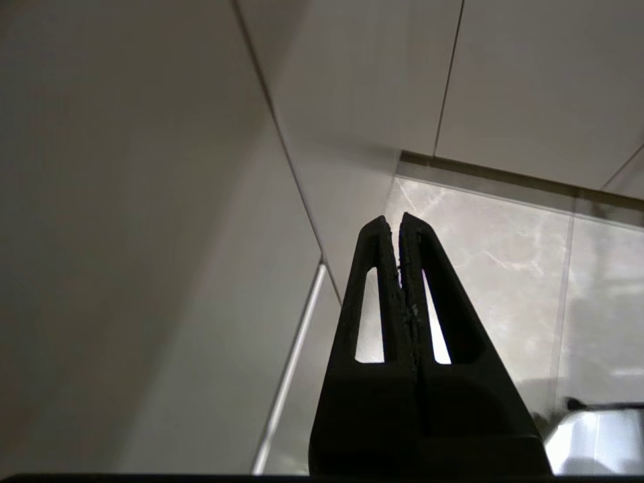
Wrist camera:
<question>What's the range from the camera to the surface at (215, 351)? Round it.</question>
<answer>The depth is 25 centimeters.</answer>
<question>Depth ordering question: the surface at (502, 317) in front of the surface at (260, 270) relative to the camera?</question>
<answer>no</answer>
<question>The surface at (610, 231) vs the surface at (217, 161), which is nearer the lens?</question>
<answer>The surface at (217, 161) sits closer.</answer>
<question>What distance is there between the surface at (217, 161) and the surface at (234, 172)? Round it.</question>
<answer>~2 centimeters</answer>
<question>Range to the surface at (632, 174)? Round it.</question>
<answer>Maybe 72 centimeters.</answer>
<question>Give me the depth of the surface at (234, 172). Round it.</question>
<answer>Maybe 23 centimeters.</answer>
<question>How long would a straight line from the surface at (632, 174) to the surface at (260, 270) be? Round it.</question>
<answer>About 73 centimeters apart.</answer>
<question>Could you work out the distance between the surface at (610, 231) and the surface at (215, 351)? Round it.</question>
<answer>~88 centimeters</answer>
